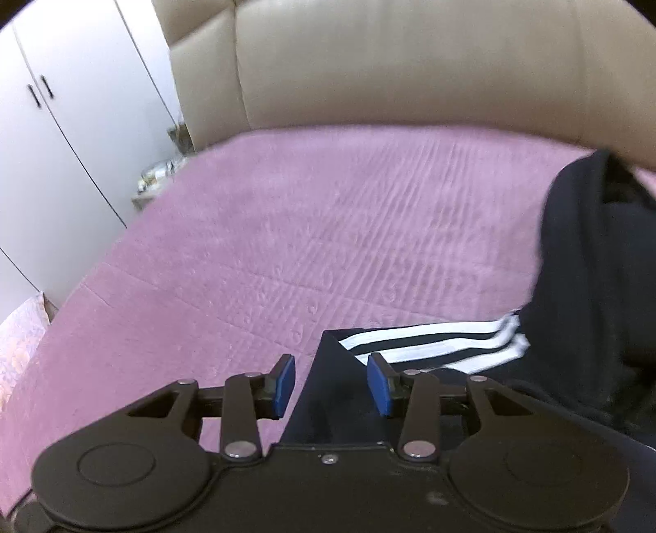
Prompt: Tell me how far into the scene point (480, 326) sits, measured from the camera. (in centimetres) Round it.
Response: 22 centimetres

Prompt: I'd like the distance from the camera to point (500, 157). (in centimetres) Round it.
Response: 37 centimetres

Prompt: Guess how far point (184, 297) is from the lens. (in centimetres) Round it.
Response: 36 centimetres

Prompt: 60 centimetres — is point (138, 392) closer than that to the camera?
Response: Yes

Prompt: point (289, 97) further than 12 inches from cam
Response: Yes

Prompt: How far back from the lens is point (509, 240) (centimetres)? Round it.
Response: 28 centimetres

